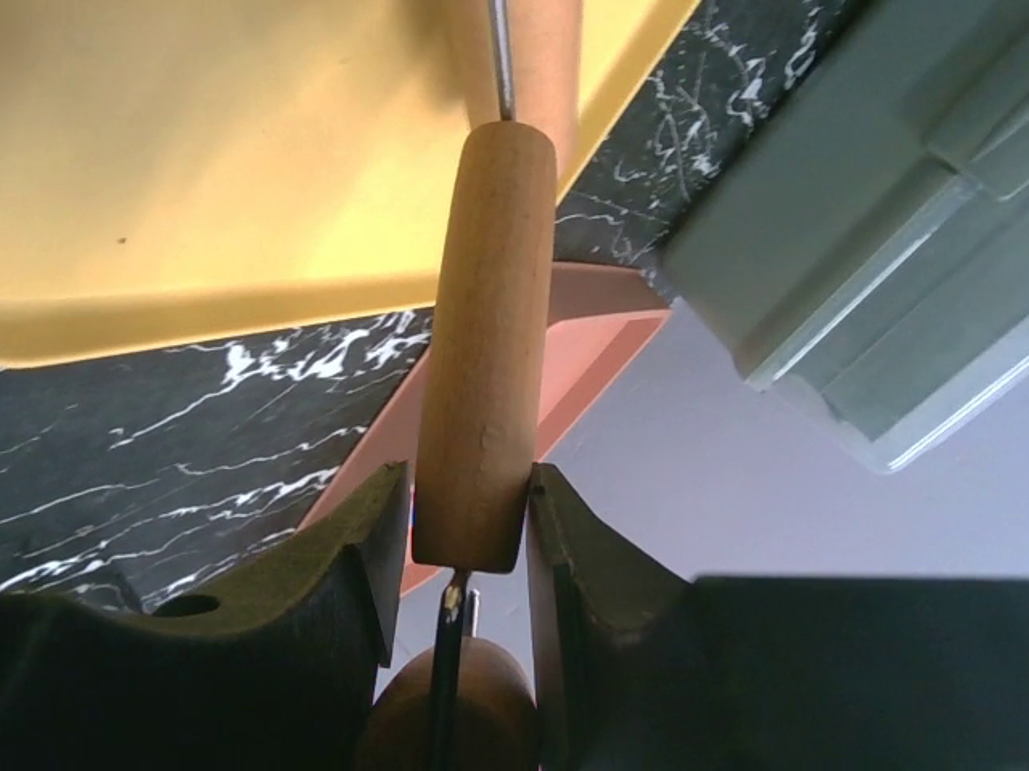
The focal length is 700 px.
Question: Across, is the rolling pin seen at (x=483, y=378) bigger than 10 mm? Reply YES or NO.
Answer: YES

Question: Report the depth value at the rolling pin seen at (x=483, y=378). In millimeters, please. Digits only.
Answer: 133

